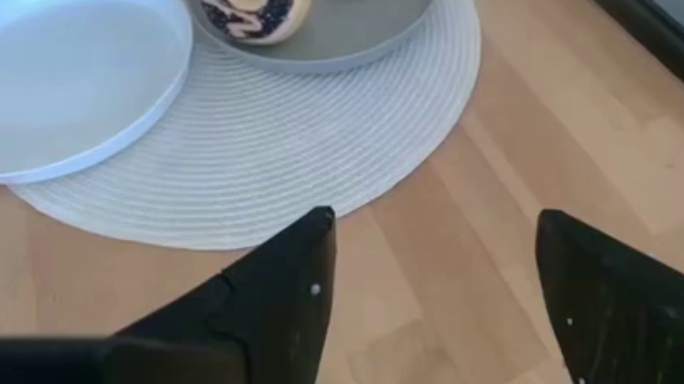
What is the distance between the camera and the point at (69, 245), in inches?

I'd estimate 12.7 in.

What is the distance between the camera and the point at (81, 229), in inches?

I'd estimate 12.9 in.

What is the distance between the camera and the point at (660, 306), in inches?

I'd estimate 2.5 in.

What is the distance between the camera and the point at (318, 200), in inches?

I'd estimate 12.8 in.

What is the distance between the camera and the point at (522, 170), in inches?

I'd estimate 12.7 in.

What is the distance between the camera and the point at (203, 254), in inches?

I'd estimate 12.4 in.

